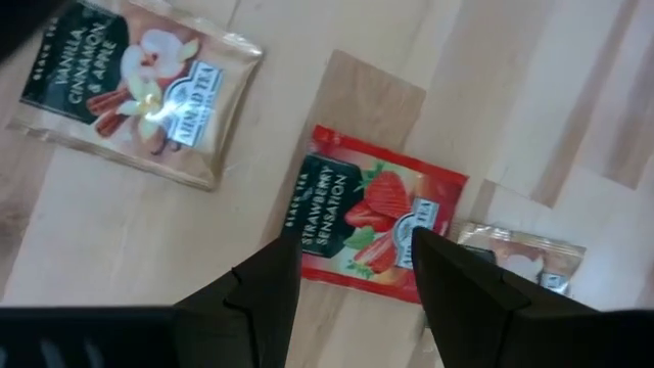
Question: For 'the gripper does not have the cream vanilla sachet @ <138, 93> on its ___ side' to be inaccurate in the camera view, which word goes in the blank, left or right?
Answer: left

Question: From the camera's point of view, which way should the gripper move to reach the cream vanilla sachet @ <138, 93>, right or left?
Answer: left

